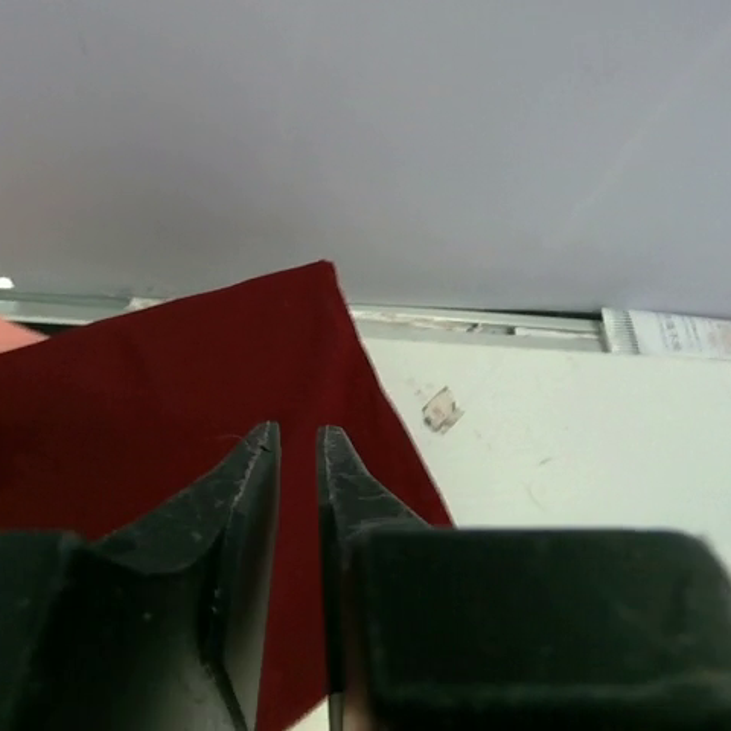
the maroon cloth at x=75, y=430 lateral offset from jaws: left 10.6 cm
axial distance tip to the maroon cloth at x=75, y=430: 6.8 cm
